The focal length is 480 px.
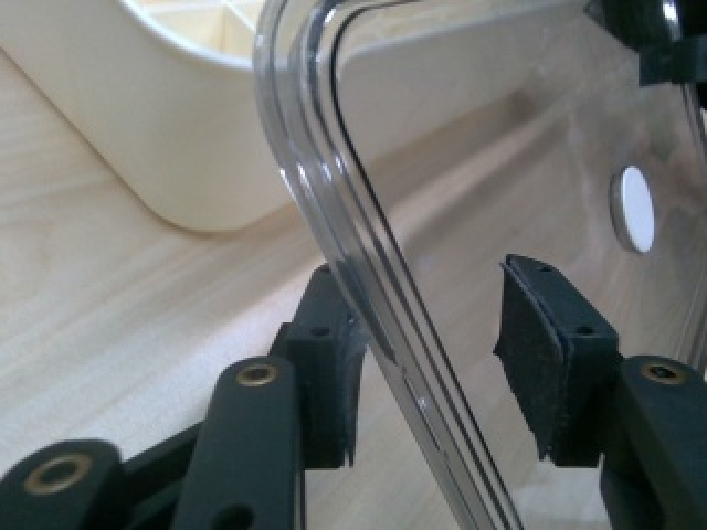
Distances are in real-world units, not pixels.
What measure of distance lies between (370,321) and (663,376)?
0.047 metres

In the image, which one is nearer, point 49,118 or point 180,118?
point 180,118

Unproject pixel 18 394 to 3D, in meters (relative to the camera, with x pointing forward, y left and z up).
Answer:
(0.133, 0.089, -0.034)

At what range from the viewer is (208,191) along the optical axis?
15.5cm

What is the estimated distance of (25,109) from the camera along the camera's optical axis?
0.184m

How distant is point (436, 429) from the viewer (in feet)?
0.293

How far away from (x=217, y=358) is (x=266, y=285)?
33mm

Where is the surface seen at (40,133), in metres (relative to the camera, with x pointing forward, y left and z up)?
(0.181, 0.113, 0.048)

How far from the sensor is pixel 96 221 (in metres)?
0.169

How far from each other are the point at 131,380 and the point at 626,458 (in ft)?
0.427

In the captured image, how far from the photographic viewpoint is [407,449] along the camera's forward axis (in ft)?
0.525

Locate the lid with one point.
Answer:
(537, 144)

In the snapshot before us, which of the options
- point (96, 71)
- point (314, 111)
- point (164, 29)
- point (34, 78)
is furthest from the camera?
point (34, 78)

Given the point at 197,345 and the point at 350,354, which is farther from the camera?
the point at 197,345

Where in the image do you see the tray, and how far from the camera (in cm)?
(142, 122), 14.2 cm

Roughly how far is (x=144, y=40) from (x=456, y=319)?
0.142 metres

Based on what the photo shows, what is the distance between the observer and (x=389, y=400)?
0.167m

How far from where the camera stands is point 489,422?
173 mm

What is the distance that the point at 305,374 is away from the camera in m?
0.076
